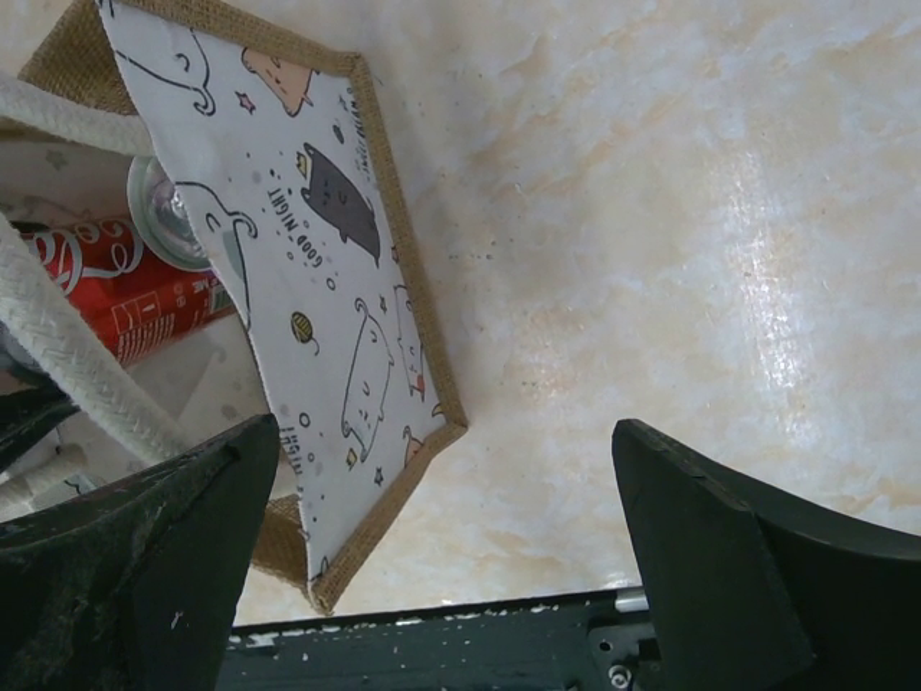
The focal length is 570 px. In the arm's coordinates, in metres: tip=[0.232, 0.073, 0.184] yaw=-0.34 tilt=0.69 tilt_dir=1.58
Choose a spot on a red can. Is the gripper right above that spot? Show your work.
Red can: at (141, 303)
Spot straight below the gripper: (536, 318)
Error right in the image ≈ -0.148 m
Error up in the image ≈ 0.020 m
Image right, in the arm's axes = (cos(yaw), sin(yaw)) = (cos(-0.34), sin(-0.34)) = (0.943, -0.333)
Image up, in the arm's axes = (-sin(yaw), cos(yaw)) = (0.333, 0.943)
Move = error right * image right + error up * image up = -0.148 * (0.943, -0.333) + 0.020 * (0.333, 0.943) = (-0.133, 0.068) m
Goal = tip + move = (0.232, 0.073) + (-0.133, 0.068) = (0.099, 0.141) m
Distance to move = sqrt((-0.133)^2 + 0.068^2) = 0.149 m
Lined up (within 0.02 m)? 0.149 >= 0.02, so no
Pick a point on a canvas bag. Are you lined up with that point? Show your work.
Canvas bag: at (75, 65)
Spot straight below the gripper: (536, 318)
Error right in the image ≈ -0.130 m
Error up in the image ≈ 0.101 m
Image right, in the arm's axes = (cos(yaw), sin(yaw)) = (cos(-0.34), sin(-0.34)) = (0.943, -0.333)
Image up, in the arm's axes = (-sin(yaw), cos(yaw)) = (0.333, 0.943)
Move = error right * image right + error up * image up = -0.130 * (0.943, -0.333) + 0.101 * (0.333, 0.943) = (-0.089, 0.139) m
Goal = tip + move = (0.232, 0.073) + (-0.089, 0.139) = (0.143, 0.212) m
Distance to move = sqrt((-0.089)^2 + 0.139^2) = 0.165 m
Lined up (within 0.02 m)? 0.165 >= 0.02, so no
